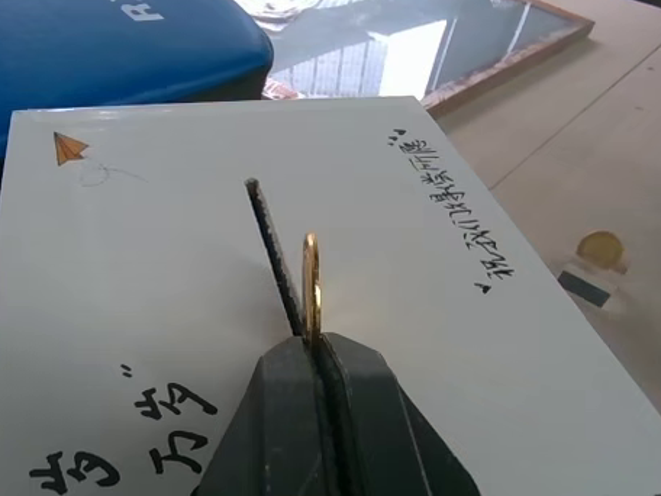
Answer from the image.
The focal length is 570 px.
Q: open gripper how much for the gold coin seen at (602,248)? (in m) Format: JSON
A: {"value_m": 0.025}
